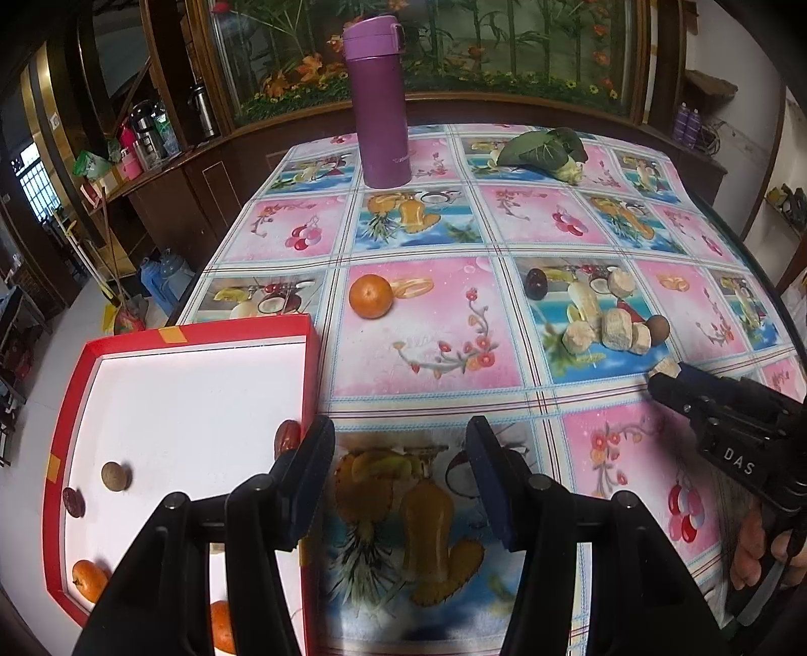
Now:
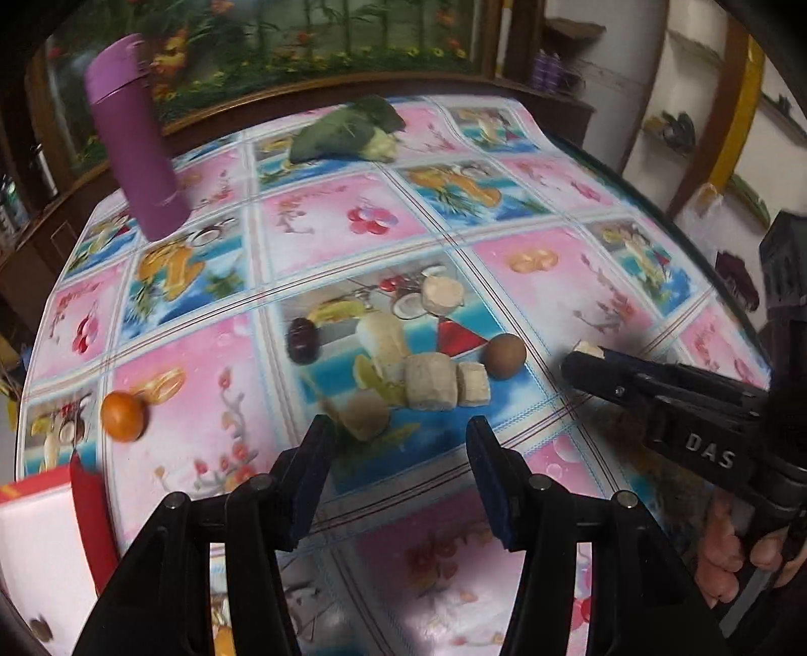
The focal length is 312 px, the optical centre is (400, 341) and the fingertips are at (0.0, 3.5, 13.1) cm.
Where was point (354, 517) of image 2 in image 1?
[561, 401]
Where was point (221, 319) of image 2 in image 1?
[465, 256]
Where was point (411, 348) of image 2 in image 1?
[602, 309]
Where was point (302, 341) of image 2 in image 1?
[541, 282]
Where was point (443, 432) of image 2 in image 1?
[618, 364]
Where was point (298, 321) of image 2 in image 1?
[537, 270]
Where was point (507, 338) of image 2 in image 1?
[661, 318]
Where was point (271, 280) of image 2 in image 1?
[503, 242]
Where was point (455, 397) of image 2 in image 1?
[630, 343]
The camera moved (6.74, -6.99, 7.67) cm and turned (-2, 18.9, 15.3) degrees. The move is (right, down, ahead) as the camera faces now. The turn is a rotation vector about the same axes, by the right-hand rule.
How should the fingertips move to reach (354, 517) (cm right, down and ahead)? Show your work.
Same point in image 1: (561, 401)
Lens distortion: too large to triangulate
Depth by eye ≈ 12.6 cm
Right of the camera ≈ -2.1 cm
Down from the camera ≈ 8.1 cm
Offset = (right, down, depth) - fingertips = (-2.1, 8.1, 12.6) - (0.0, 3.5, 13.1) = (-2.1, 4.6, -0.5) cm
Would the fingertips close on that exact spot? no
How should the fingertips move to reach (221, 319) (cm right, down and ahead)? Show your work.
Same point in image 1: (465, 256)
Lens distortion: too large to triangulate
Depth by eye ≈ 18.4 cm
Right of the camera ≈ -12.0 cm
Down from the camera ≈ -1.5 cm
Offset = (right, down, depth) - fingertips = (-12.0, -1.5, 18.4) - (0.0, 3.5, 13.1) = (-12.0, -5.0, 5.3) cm
Would the fingertips close on that exact spot? no
